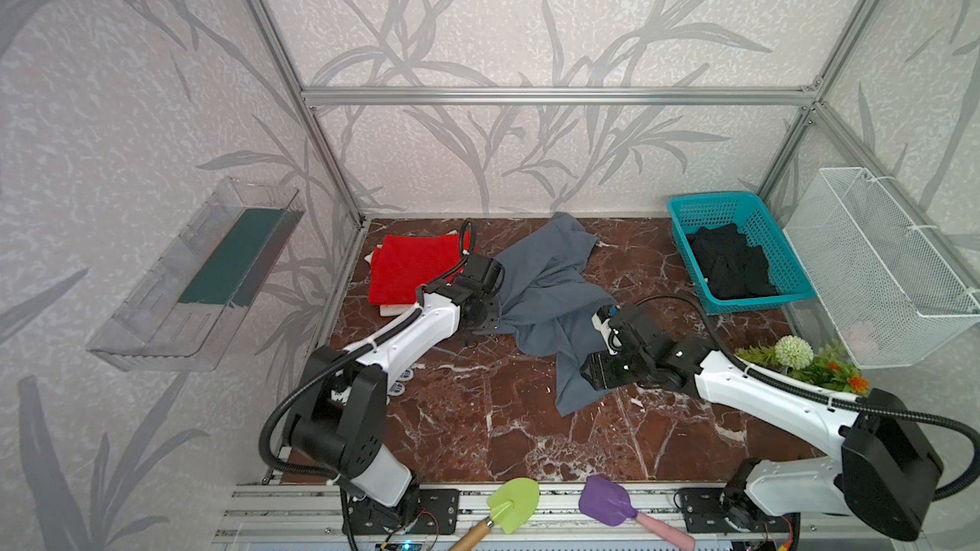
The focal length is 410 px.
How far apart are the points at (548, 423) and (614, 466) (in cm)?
15.1
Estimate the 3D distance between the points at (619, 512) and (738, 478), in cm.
21.4
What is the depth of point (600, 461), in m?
0.81
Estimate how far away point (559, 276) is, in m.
1.09
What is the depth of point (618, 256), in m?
1.16
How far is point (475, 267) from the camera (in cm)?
72.5
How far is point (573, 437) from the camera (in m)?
0.84
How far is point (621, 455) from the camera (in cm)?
81.7
